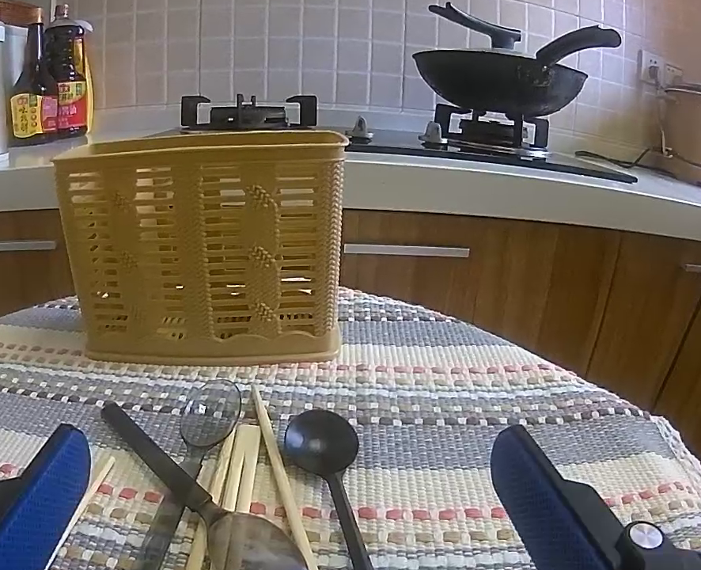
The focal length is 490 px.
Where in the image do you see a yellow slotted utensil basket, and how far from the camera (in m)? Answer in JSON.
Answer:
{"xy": [210, 248], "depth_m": 0.286}

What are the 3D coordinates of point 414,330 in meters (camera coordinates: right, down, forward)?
(0.049, 0.034, 0.371)

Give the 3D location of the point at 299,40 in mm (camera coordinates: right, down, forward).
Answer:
(-99, -529, 960)

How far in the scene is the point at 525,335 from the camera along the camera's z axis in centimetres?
60.9

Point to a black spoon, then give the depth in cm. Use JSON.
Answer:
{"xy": [324, 442], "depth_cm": 23.9}

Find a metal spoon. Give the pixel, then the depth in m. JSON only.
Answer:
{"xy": [261, 556], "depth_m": 0.181}

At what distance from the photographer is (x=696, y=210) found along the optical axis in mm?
543

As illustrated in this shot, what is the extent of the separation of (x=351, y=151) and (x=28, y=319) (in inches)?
15.60

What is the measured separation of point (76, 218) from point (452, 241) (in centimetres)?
39.5

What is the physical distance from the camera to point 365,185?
1.625 feet

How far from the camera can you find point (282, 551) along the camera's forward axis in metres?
0.18

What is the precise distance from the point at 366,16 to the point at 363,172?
0.66 m

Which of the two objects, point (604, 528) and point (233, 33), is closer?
point (604, 528)

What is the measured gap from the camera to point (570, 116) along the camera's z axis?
3.531 feet

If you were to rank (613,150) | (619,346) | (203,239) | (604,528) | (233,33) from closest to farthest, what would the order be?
1. (604,528)
2. (203,239)
3. (619,346)
4. (233,33)
5. (613,150)

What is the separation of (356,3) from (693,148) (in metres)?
0.83

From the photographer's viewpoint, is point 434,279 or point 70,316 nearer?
point 70,316

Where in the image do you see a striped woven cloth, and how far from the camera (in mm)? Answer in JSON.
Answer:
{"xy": [494, 402], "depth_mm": 293}

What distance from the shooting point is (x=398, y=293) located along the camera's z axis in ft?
1.84

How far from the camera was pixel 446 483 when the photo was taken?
22.9 cm

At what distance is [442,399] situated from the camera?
294 mm

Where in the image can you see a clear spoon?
(210, 410)
